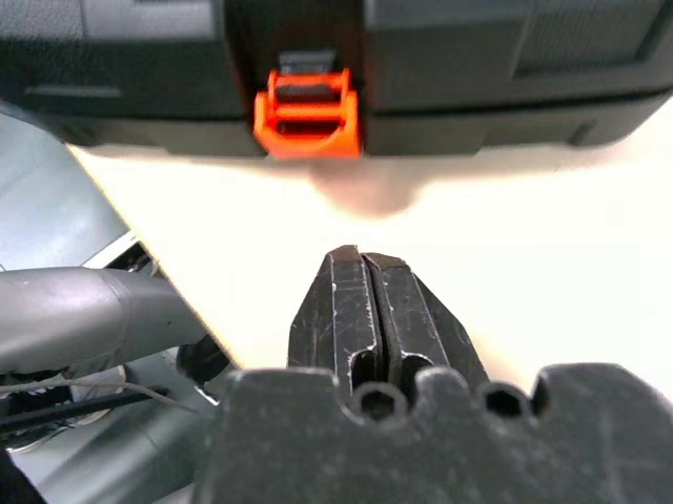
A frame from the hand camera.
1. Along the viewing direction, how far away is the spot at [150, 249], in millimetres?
145
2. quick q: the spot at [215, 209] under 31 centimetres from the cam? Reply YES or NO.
YES
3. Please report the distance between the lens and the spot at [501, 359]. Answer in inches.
4.7
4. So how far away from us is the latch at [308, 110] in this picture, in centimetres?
11.3
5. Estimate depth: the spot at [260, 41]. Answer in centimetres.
11.0
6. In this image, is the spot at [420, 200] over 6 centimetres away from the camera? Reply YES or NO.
YES
